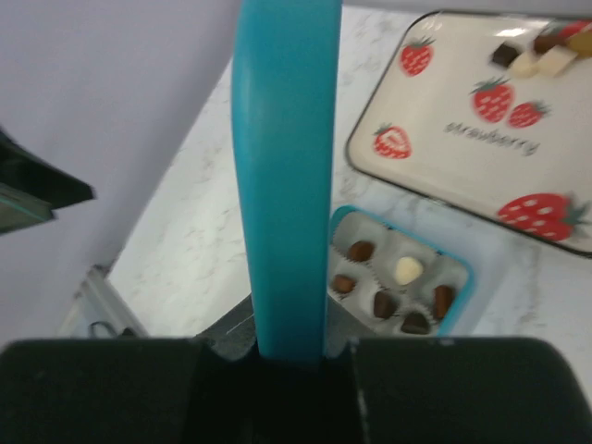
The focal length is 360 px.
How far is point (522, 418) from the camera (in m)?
0.030
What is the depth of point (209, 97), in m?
0.830
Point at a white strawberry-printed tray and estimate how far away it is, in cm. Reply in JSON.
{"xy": [486, 141], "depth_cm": 45.2}
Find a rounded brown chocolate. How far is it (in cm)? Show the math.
Location: (361, 252)
Edge pixels: (348, 251), (373, 251)
Size in the image = 373 - 348 = 25 px
True size ≈ 3.3 cm
Depth = focal length * true size / size in the image = 360 * 3.3 / 25 = 47.5 cm
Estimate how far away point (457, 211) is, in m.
0.450
